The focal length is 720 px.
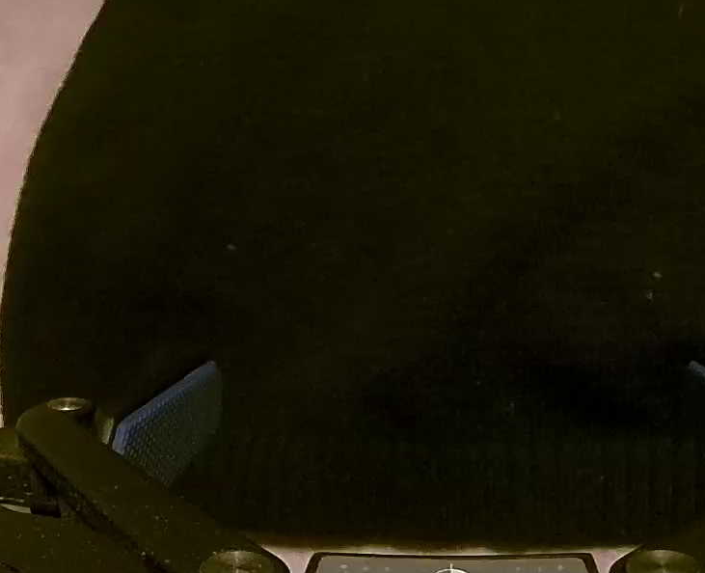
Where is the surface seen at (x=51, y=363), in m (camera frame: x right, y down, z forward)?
(-0.122, 0.034, 0.274)

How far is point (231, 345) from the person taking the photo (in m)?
0.27

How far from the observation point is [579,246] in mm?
250

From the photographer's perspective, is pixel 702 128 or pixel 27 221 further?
pixel 27 221

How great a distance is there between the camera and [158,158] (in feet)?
0.98

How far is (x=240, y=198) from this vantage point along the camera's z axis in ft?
0.94

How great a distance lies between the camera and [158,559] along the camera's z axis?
0.07 m

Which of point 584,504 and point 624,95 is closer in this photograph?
point 584,504

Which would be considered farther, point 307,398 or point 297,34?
point 297,34

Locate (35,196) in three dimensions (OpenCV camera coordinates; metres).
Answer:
(-0.143, -0.036, 0.300)

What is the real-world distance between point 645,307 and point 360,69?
156 millimetres

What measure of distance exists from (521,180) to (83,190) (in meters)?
0.18

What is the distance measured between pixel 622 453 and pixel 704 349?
1.80 inches

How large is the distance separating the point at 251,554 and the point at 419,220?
0.679 ft

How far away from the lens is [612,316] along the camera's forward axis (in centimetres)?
23.9

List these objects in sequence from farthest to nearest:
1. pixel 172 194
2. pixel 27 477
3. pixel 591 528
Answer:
1. pixel 172 194
2. pixel 591 528
3. pixel 27 477

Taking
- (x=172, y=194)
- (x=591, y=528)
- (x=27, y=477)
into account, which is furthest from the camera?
(x=172, y=194)

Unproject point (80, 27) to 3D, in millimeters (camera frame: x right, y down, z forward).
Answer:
(-156, -138, 365)

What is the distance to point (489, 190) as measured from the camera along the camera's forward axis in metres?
0.26

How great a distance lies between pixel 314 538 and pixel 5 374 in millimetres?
142

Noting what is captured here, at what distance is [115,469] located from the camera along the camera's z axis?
0.280 feet

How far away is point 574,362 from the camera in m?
0.24

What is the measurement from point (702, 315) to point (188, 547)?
21.3 centimetres
